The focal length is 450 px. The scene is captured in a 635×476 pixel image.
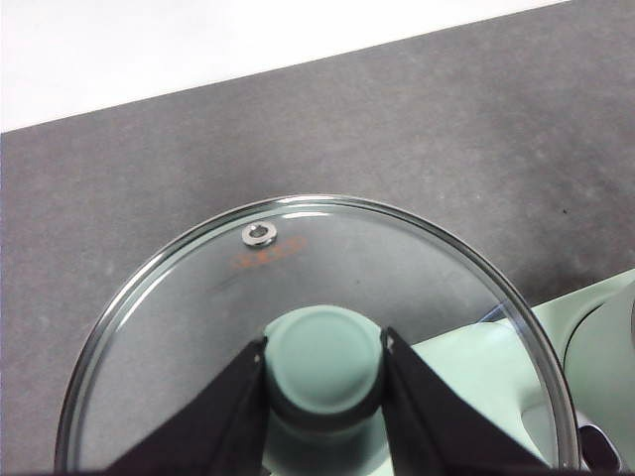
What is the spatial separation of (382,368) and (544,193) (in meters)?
0.421

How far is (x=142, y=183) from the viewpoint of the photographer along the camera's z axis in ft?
1.479

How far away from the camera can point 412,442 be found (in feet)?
0.289

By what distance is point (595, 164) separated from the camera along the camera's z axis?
48.2 centimetres

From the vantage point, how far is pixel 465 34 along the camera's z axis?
1.917ft

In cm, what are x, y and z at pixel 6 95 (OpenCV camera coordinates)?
(-30.8, -13.9, 43.6)

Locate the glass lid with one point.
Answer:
[299, 257]

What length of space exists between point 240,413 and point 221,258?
0.080 metres

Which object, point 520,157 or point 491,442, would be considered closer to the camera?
point 491,442

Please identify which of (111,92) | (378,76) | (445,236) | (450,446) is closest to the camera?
(450,446)

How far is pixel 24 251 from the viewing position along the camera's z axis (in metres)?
0.409

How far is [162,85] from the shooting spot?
50.0 centimetres

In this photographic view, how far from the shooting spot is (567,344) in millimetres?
327

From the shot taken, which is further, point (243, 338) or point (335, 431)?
point (243, 338)

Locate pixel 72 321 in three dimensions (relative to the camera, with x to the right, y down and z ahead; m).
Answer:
(-0.210, 0.070, 0.378)

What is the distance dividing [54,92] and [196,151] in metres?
0.150

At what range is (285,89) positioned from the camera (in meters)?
0.524

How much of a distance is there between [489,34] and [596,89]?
0.148m
